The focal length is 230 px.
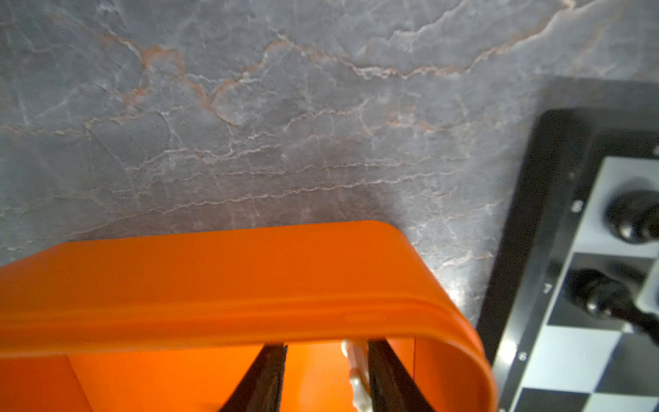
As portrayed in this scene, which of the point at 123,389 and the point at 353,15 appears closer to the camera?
the point at 353,15

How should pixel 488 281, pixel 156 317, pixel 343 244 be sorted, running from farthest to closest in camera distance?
pixel 488 281, pixel 343 244, pixel 156 317

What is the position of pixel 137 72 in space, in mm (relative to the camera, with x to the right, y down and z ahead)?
(-74, -50, 90)

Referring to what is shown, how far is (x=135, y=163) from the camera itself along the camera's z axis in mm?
99

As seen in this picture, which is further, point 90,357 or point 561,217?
point 90,357

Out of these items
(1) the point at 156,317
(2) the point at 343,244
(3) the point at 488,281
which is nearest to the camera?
(1) the point at 156,317

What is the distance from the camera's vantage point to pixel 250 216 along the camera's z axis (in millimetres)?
104

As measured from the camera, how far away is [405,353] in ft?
0.385

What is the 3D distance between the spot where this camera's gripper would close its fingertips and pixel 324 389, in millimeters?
51

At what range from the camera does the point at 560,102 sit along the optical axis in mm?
89

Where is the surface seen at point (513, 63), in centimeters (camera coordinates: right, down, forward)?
(6.9, -5.1, 8.5)

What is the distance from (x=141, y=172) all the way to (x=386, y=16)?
0.115 meters

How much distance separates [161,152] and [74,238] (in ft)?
0.205

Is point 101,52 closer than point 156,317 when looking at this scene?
No

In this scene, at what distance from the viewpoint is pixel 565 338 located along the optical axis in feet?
0.318

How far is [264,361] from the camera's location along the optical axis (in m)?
0.075

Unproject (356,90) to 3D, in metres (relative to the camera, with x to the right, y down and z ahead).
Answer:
(0.011, -0.043, 0.089)

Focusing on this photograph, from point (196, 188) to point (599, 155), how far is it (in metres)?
0.151

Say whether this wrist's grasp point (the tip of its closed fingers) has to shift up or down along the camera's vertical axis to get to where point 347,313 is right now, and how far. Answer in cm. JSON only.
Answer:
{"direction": "up", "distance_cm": 2.9}

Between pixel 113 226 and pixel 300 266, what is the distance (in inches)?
3.89

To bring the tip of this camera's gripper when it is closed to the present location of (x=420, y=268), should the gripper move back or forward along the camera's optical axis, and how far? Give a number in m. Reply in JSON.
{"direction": "back", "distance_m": 0.026}

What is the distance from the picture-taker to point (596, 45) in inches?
3.28

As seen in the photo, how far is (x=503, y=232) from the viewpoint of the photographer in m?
0.102

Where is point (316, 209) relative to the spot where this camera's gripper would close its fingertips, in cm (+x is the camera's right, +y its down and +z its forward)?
(-0.4, -5.1, 0.8)

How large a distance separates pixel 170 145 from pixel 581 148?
0.152 meters

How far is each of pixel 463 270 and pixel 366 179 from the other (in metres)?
0.062

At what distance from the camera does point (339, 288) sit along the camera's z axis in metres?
0.058
